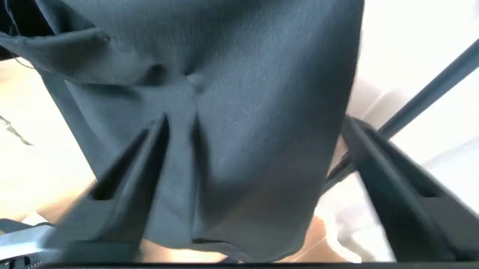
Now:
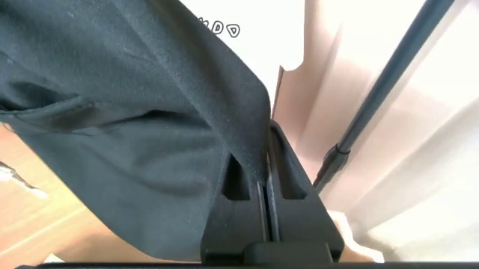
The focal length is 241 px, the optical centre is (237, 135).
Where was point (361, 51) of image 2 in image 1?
[390, 54]
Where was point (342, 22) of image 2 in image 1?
[376, 21]
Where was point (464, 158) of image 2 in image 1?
[469, 179]
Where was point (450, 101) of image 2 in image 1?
[471, 120]
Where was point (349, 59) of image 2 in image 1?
[375, 61]
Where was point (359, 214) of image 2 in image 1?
[348, 216]
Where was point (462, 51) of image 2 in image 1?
out of view
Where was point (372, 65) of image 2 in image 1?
[397, 71]
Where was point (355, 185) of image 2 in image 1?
[351, 188]
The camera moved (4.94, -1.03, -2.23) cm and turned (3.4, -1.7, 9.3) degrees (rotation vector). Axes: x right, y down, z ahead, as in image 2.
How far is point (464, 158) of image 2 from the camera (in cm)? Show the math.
In image 1: (469, 179)
Lens distortion: too large to triangulate
Depth ≈ 65.6 cm
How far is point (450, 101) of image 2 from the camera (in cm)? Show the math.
In image 1: (471, 120)
Lens distortion: too large to triangulate
Depth ≈ 60.4 cm
